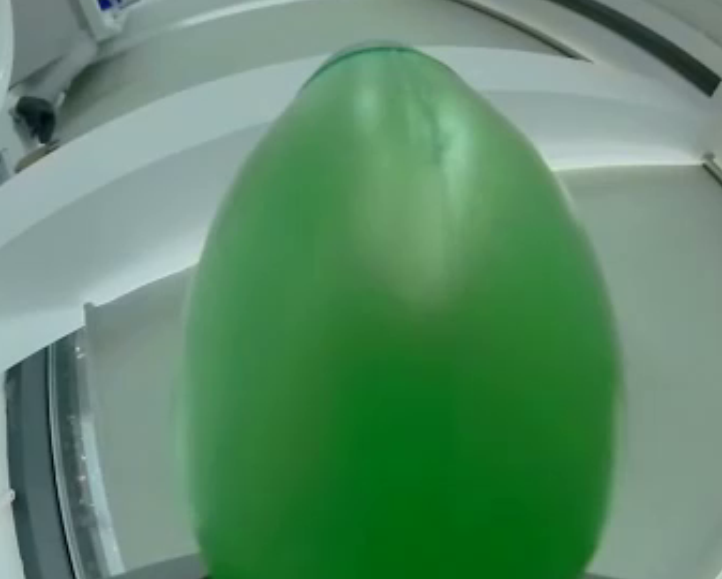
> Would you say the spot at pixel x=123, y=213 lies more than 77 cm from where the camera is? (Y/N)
N.
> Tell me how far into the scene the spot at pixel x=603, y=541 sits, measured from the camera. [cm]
Roughly 25.4 cm.
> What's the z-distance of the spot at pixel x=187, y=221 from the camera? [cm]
The spot at pixel x=187, y=221 sits about 47.0 cm away.
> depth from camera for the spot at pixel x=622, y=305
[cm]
It's 46.8 cm away.
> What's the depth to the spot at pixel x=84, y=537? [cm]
Roughly 39.0 cm from the viewpoint.
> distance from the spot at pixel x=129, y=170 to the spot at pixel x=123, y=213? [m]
It comes to 0.063 m.
